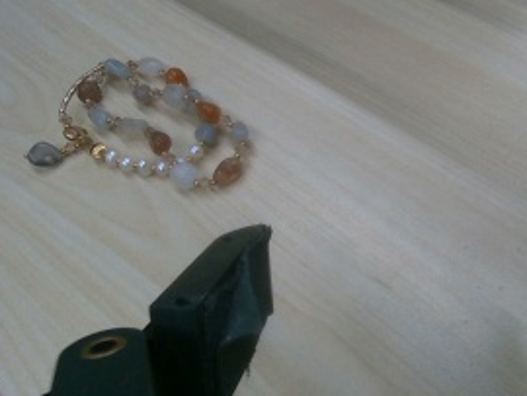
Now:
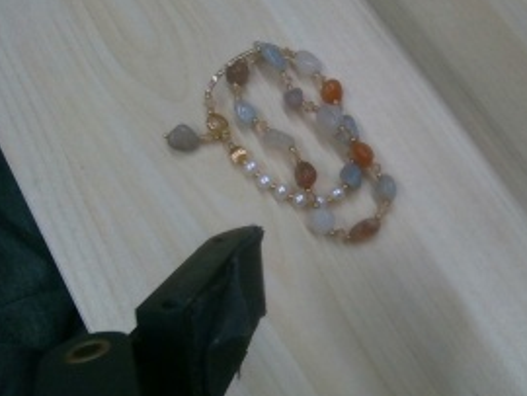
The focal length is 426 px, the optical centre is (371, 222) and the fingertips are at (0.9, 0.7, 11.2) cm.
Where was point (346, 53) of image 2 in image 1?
[187, 53]
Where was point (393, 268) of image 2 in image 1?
[266, 197]
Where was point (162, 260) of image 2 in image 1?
[51, 274]
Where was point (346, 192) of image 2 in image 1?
[204, 148]
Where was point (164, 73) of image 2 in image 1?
[24, 113]
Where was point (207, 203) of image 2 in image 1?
[79, 202]
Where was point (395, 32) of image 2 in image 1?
[225, 24]
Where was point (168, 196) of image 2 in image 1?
[39, 207]
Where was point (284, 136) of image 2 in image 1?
[137, 121]
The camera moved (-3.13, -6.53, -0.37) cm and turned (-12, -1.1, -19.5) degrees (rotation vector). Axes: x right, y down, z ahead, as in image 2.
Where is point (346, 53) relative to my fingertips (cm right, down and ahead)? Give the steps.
In image 1: (187, 53)
Lens distortion: small
Corrected for the turn = (187, 53) rotated by (12, 1.1, 19.5) degrees = (264, -118)
Parallax in y = -118 − 53 = -171 px
Pixels from centre = -118 − 222 = -340 px
Depth = (focal length × move down − pixels from centre × move ahead) / parallax = (426 × (-6.53) − (-340) × (-0.37)) / (-171) = (-2781.78 − 125.8) / (-171) = -2907.58 / (-171) = 17.0 cm
Right of the camera = (x − centre x) × depth / focal length = (346 − 371) × 17.0 / 426 = -1.0 cm
Down from the camera = (y − centre y) × depth / focal length = (53 − 222) × 17.0 / 426 = -6.7 cm
From the fingertips = (right, down, depth) − fingertips = (-1.0, -6.7, 17.0) − (0.9, 0.7, 11.2) = (-1.9, -7.4, 5.8) cm
If I closed now, would that point be between the fingertips? no
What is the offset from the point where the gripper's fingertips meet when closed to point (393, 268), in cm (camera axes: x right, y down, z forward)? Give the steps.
In image 1: (266, 197)
Lens distortion: small
Corrected for the turn = (266, 197) rotated by (12, 1.1, 19.5) degrees = (301, 73)
Parallax in y = 73 − 268 = -195 px
Pixels from centre = 73 − 222 = -149 px
Depth = (focal length × move down − pixels from centre × move ahead) / parallax = (426 × (-6.53) − (-149) × (-0.37)) / (-195) = (-2781.78 − 55.13) / (-195) = -2836.91 / (-195) = 14.5 cm
Right of the camera = (x − centre x) × depth / focal length = (393 − 371) × 14.5 / 426 = 0.7 cm
Down from the camera = (y − centre y) × depth / focal length = (268 − 222) × 14.5 / 426 = 1.6 cm
From the fingertips = (right, down, depth) − fingertips = (0.7, 1.6, 14.5) − (0.9, 0.7, 11.2) = (-0.2, 0.9, 3.3) cm
If I closed now, would that point be between the fingertips? no
